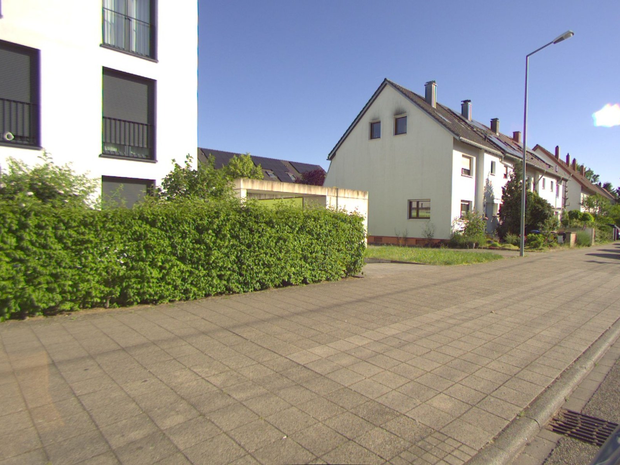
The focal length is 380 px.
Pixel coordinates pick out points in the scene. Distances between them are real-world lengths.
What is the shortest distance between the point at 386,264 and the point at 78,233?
8.70m

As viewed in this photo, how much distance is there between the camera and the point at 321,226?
8.32 metres

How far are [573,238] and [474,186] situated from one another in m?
6.43

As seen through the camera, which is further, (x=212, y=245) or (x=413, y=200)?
(x=413, y=200)

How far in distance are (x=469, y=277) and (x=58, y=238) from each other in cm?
848

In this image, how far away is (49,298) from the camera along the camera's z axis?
216 inches

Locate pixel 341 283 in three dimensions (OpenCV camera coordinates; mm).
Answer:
(679, 1033, 8076)

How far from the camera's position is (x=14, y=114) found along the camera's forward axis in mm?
9615

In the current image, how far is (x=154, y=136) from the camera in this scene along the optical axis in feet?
38.2

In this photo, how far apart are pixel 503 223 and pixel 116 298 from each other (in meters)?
24.9

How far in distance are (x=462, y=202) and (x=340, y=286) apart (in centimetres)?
2056

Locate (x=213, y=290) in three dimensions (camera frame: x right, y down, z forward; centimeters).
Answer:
(-167, 97, 681)

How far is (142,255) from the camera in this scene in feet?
20.1

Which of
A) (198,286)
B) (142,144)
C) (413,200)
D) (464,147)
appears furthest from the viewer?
(413,200)

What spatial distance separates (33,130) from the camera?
9.88 metres

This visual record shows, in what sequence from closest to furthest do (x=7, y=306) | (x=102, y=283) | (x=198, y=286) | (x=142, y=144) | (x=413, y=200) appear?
(x=7, y=306) < (x=102, y=283) < (x=198, y=286) < (x=142, y=144) < (x=413, y=200)

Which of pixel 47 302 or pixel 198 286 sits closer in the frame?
pixel 47 302

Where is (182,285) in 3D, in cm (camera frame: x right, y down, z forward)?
(-211, 85, 649)

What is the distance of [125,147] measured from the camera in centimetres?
1124

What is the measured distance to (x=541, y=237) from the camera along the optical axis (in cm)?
2072

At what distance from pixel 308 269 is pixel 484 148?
21.1 m

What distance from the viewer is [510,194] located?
25.2m

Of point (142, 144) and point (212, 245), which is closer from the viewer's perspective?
point (212, 245)
